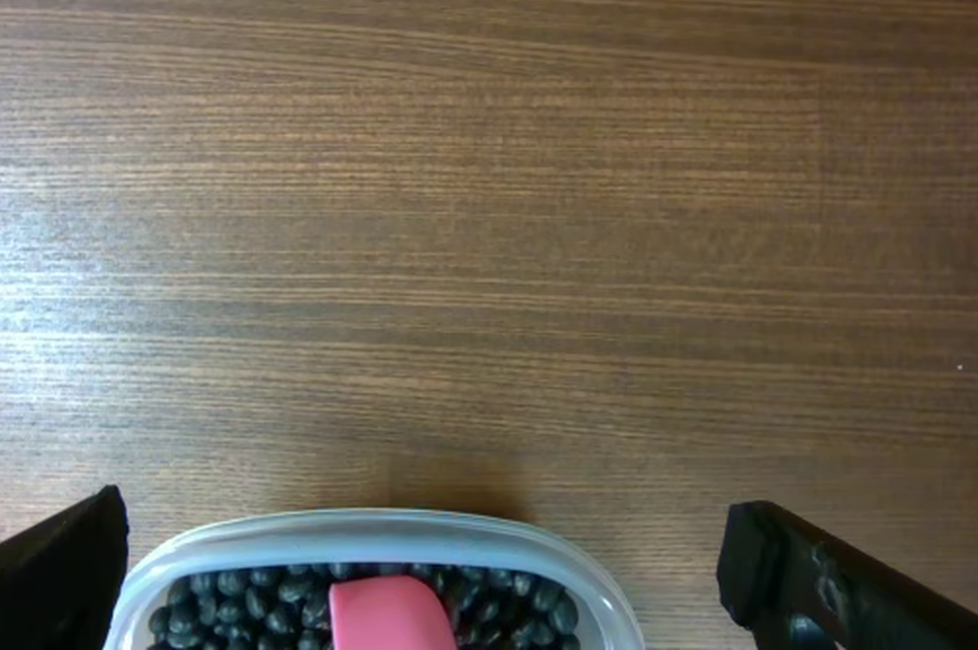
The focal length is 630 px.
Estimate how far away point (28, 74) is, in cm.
25.4
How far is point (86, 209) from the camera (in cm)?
25.3
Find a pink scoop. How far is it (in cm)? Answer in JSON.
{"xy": [388, 612], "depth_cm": 18.6}
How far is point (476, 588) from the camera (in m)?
0.20
